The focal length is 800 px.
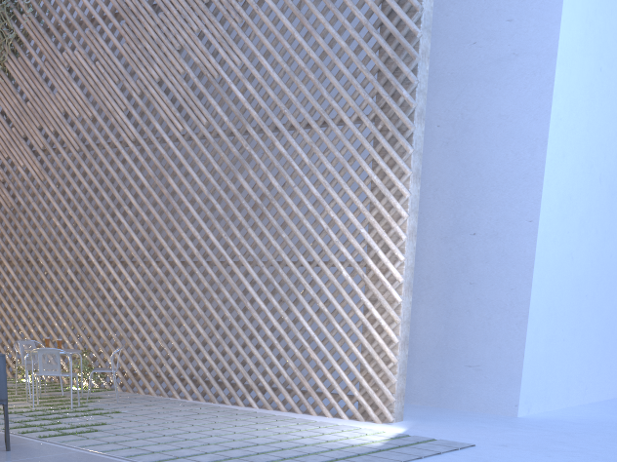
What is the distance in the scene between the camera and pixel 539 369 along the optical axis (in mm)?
5432

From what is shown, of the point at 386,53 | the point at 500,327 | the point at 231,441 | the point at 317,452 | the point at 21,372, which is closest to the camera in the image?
the point at 317,452

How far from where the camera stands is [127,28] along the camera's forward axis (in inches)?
233

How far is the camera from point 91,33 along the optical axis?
20.0ft

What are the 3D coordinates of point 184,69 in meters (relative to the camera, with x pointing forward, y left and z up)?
(5.66, 0.78, 0.94)

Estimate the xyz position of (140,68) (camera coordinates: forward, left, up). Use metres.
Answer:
(5.85, 1.09, 0.98)

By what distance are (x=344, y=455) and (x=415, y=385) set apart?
2251 mm

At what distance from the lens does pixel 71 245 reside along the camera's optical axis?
6.12 meters

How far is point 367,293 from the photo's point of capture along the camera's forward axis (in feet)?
15.9

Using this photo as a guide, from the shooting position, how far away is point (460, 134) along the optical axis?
5.72m

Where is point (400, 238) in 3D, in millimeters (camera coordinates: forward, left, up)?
(4718, -509, -55)

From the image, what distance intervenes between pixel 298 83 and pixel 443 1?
1.31m

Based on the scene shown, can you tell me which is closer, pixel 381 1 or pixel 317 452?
pixel 317 452

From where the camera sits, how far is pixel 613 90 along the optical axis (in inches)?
241

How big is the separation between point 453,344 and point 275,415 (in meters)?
1.43

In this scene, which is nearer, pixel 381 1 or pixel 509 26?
pixel 381 1

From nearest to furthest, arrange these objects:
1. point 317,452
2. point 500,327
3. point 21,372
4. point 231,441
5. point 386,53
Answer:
point 317,452 → point 231,441 → point 386,53 → point 500,327 → point 21,372

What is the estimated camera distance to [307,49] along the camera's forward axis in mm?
5151

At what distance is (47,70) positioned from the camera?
6.33 metres

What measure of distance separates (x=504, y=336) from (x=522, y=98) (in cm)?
141

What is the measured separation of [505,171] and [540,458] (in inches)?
88.6

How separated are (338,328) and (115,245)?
188 centimetres

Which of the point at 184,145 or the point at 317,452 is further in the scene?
the point at 184,145
